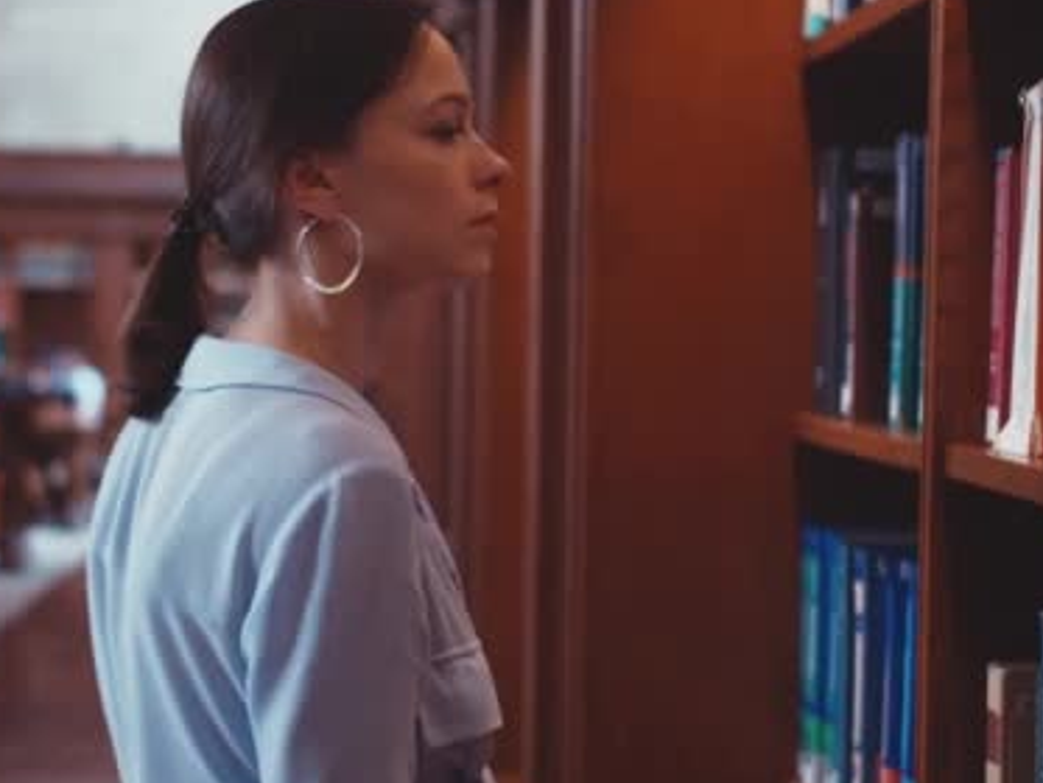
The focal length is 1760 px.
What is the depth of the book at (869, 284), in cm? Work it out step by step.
Edge pixels: (871, 147), (860, 420)
Real size: about 29.0 cm
Size in the image = sqrt((871 - 860)^2 + (420 - 147)^2) = 273 px
Depth = focal length * real size / size in the image = 1760 * 29.0 / 273 = 187.0 cm
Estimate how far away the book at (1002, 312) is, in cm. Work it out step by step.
Edge pixels: (1007, 145), (998, 434)
Real size: about 22.9 cm
Size in the image = sqrt((1007 - 998)^2 + (434 - 145)^2) = 289 px
Depth = focal length * real size / size in the image = 1760 * 22.9 / 289 = 139.5 cm
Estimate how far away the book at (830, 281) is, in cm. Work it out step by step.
Edge pixels: (832, 147), (828, 413)
Real size: about 29.7 cm
Size in the image = sqrt((832 - 828)^2 + (413 - 147)^2) = 266 px
Depth = focal length * real size / size in the image = 1760 * 29.7 / 266 = 196.5 cm
